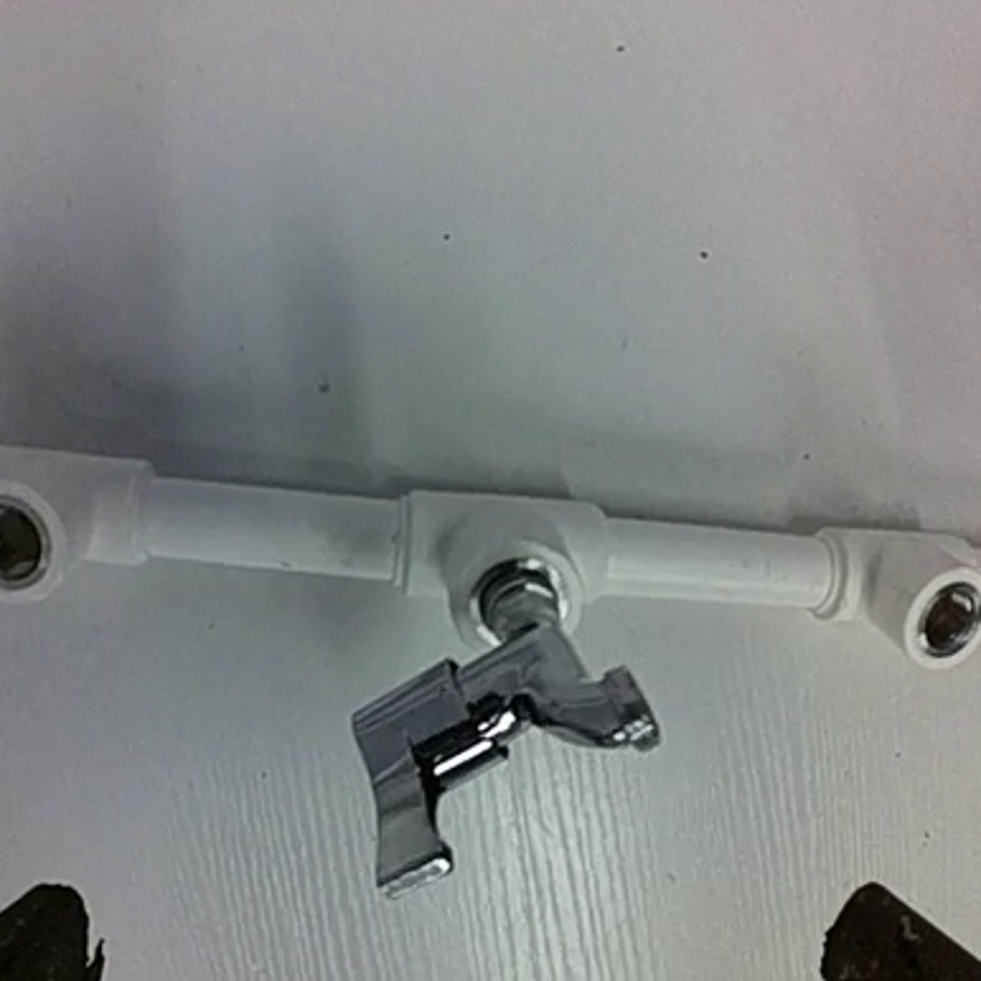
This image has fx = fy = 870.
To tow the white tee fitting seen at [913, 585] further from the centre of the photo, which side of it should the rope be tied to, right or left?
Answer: Right.
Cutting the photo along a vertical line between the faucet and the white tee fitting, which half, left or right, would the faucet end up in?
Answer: Left.
